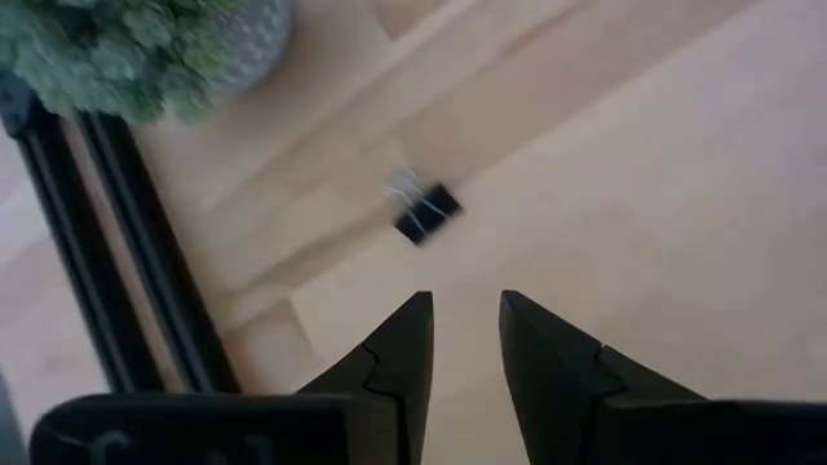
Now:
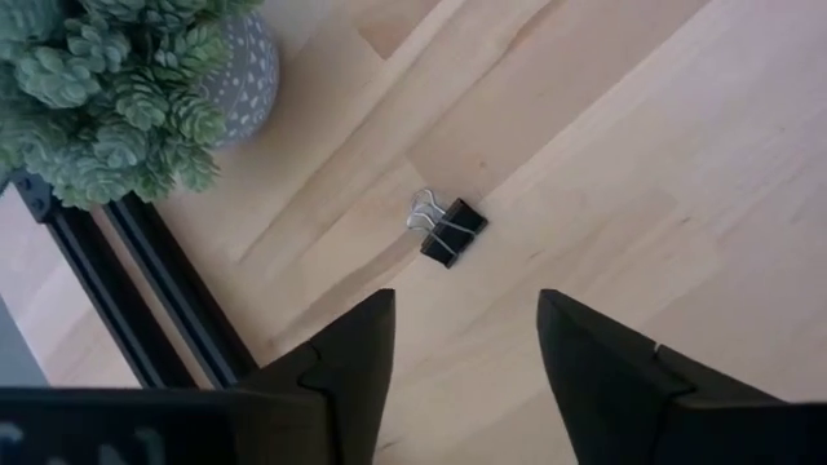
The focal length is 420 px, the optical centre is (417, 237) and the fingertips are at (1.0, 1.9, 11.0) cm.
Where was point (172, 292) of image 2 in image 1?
[136, 226]
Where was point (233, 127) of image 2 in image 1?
[233, 74]
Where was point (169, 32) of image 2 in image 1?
out of view
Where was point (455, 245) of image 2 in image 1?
[427, 224]
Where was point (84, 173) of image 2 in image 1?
[76, 76]
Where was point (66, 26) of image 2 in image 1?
out of view
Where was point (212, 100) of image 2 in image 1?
[219, 40]
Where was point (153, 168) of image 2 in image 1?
[146, 92]
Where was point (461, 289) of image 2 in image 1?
[426, 268]
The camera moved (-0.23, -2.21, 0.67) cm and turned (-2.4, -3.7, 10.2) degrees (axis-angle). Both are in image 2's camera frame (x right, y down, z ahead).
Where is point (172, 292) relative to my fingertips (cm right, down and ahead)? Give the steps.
In image 1: (136, 226)
Lens distortion: small
Corrected for the turn = (136, 226) rotated by (2.4, 3.7, -10.2) degrees = (175, 255)
Shift in y = 255 - 292 = -37 px
Pixels from centre = 255 - 237 = 18 px
Depth = (focal length * move down - pixels from centre * move ahead) / shift = (420 * (-2.21) - 18 * 0.67) / (-37) = (-928.2 - 12.06) / (-37) = -940.26 / (-37) = 25.4 cm
Right of the camera ≈ -15.0 cm
Down from the camera ≈ 3.4 cm
Offset = (right, down, depth) - fingertips = (-15.0, 3.4, 25.4) - (1.0, 1.9, 11.0) = (-16.0, 1.5, 14.4) cm
Between the fingers? no
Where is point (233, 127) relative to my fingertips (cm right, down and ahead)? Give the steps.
In image 1: (233, 74)
Lens distortion: small
Corrected for the turn = (233, 74) rotated by (2.4, 3.7, -10.2) degrees = (235, 91)
Shift in y = 91 - 127 = -36 px
Pixels from centre = 91 - 237 = -146 px
Depth = (focal length * move down - pixels from centre * move ahead) / shift = (420 * (-2.21) - (-146) * 0.67) / (-36) = (-928.2 - (-97.82)) / (-36) = -830.38 / (-36) = 23.1 cm
Right of the camera = (x - centre x) * depth / focal length = (233 - 417) * 23.1 / 420 = -10.1 cm
Down from the camera = (y - centre y) * depth / focal length = (127 - 237) * 23.1 / 420 = -6.0 cm
Offset = (right, down, depth) - fingertips = (-10.1, -6.0, 23.1) - (1.0, 1.9, 11.0) = (-11.1, -7.9, 12.1) cm
Between the fingers? no
